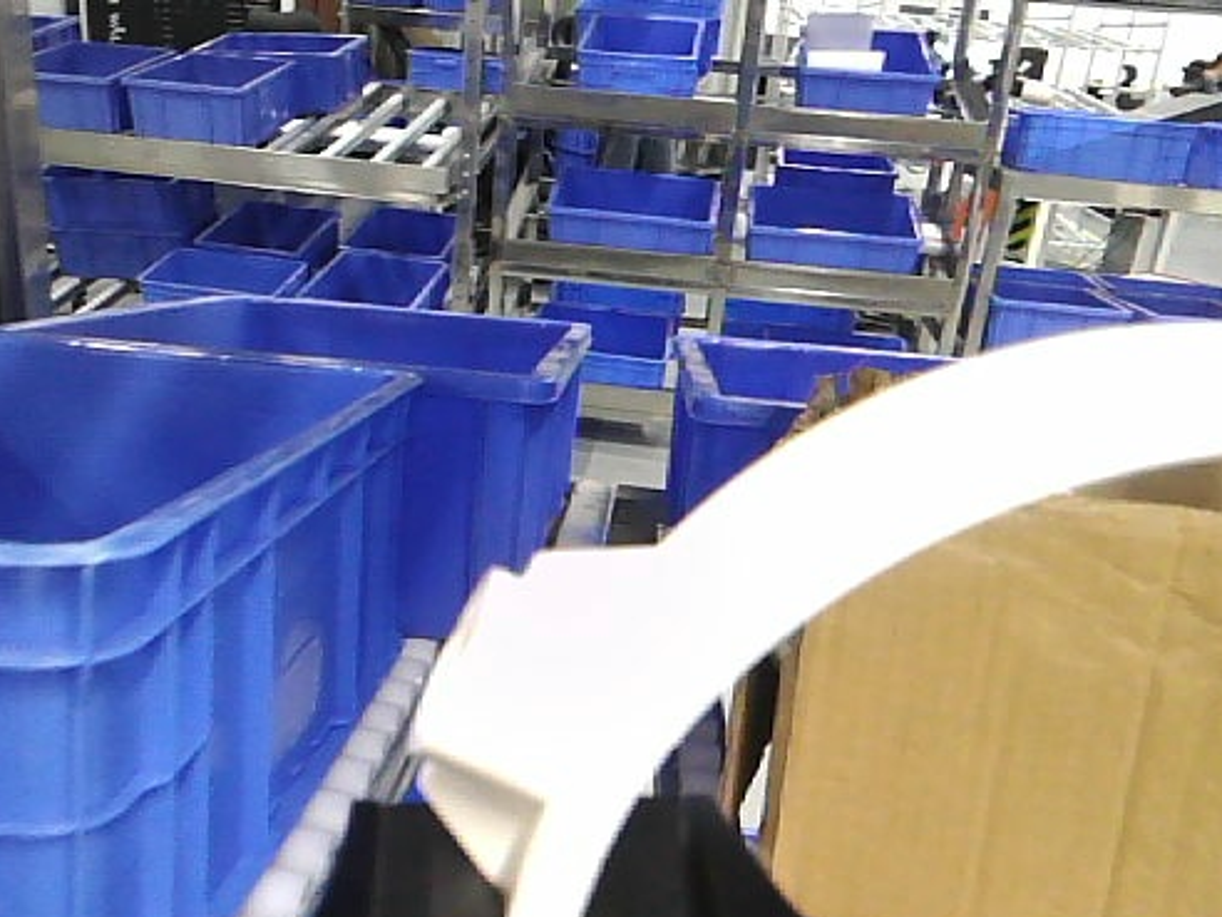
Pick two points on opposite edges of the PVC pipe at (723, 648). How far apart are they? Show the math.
Physical span ≈ 7.7 cm
Edge pixels: (462, 844), (1156, 326)
Span in the image = √((1156 − 462)² + (844 − 326)²) = 866 px
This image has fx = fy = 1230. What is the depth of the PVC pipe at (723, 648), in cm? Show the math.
Distance from the camera = focal length × physical span / span in the image = 1230 × 7.7 / 866 = 10.9 cm
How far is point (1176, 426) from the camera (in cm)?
10.7
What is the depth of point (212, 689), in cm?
39.1
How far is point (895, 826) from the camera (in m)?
0.404
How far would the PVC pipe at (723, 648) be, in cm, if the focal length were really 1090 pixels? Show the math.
Distance from the camera = focal length × physical span / span in the image = 1090 × 7.7 / 866 = 9.7 cm
